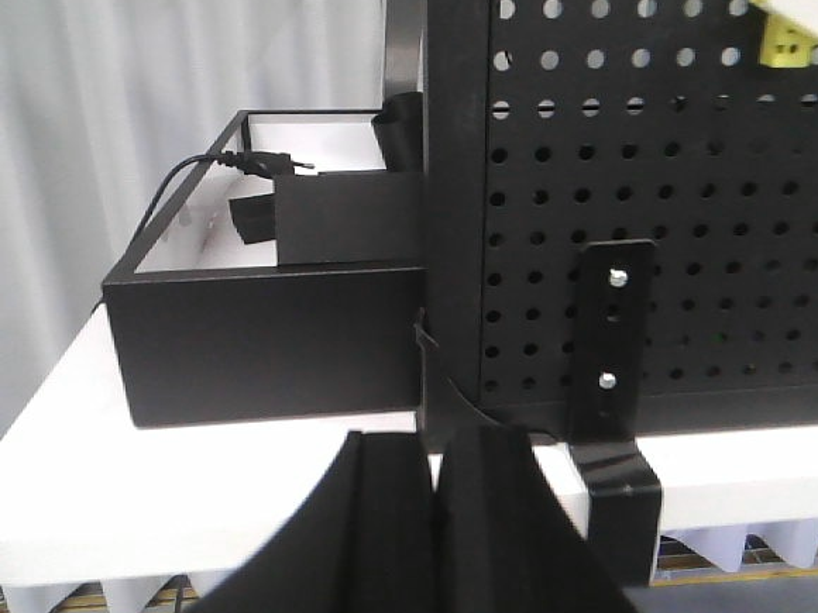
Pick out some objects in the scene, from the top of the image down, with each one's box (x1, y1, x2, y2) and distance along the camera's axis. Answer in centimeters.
1. black open box: [103, 110, 425, 426]; 29.6 cm
2. black rectangular block: [275, 171, 423, 265]; 30.4 cm
3. black metal bracket: [567, 241, 661, 585]; 26.9 cm
4. black metal bracket: [415, 316, 499, 452]; 29.0 cm

